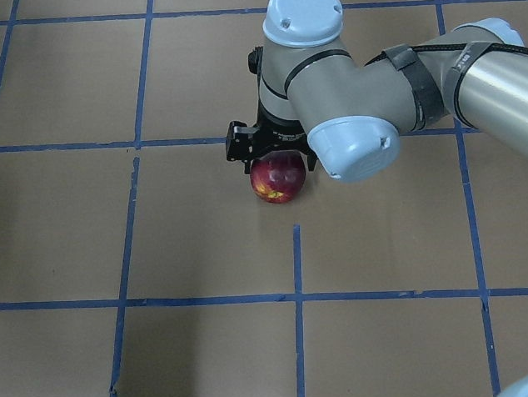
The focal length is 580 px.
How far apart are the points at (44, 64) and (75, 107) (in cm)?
10.0
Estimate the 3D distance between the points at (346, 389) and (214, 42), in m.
0.562
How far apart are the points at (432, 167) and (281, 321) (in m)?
0.312
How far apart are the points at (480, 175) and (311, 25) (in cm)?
42.2
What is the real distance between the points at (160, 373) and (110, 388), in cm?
6.6
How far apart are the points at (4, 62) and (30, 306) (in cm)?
41.5
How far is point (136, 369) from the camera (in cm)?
75.9
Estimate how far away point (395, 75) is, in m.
0.538
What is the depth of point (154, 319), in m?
0.783
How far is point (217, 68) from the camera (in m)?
0.943
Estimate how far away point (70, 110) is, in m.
0.927
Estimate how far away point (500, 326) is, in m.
0.756
